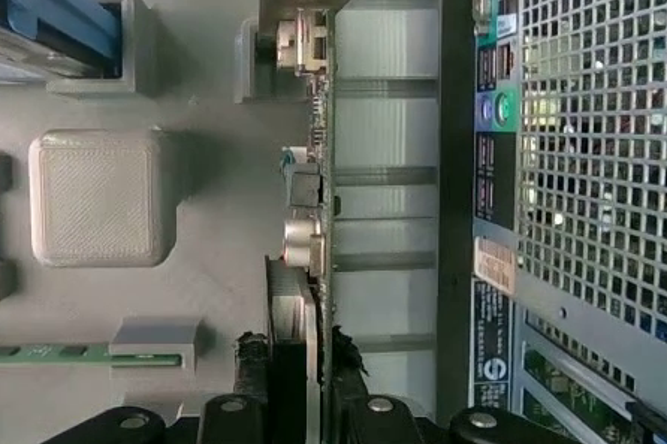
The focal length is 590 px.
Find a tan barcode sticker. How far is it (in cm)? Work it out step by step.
Position in the image: (495, 262)
Edge pixels: (495, 242), (495, 287)
Span in the image = 287 - 242 = 45 px
Physical span ≈ 1.8 cm
Depth = focal length · physical span / span in the image = 590 · 1.8 / 45 = 23.6 cm
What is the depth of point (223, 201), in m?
0.264
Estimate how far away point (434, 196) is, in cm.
27.0
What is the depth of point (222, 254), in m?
0.266
